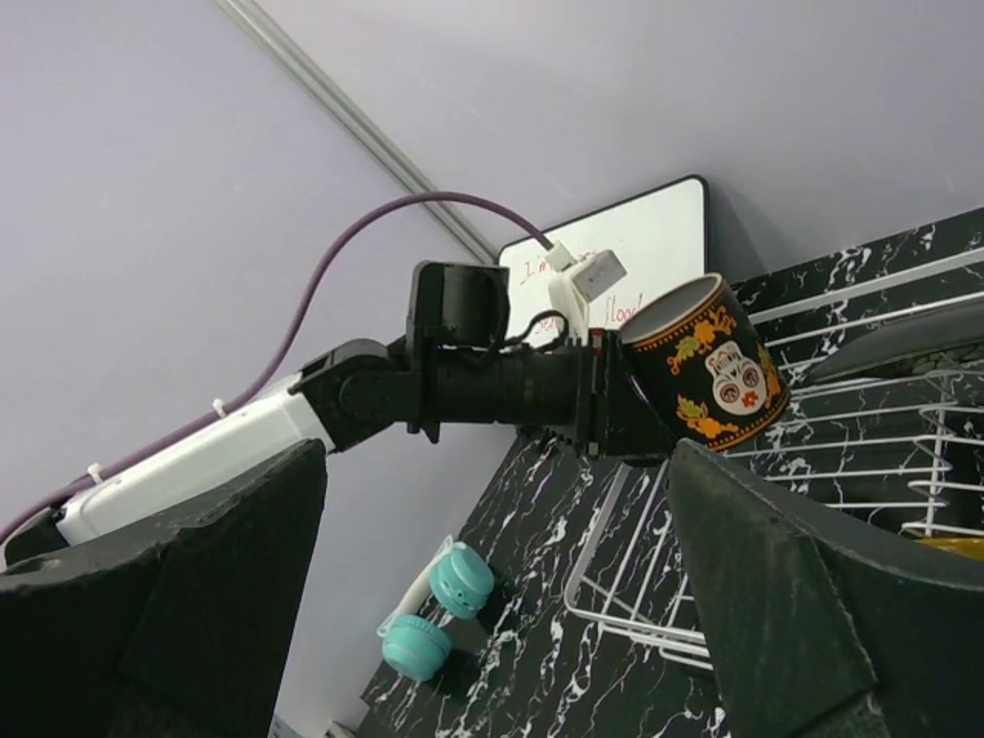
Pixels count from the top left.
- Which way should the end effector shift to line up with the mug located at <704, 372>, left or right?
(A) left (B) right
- B
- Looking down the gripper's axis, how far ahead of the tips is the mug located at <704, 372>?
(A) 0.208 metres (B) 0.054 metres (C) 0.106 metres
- A
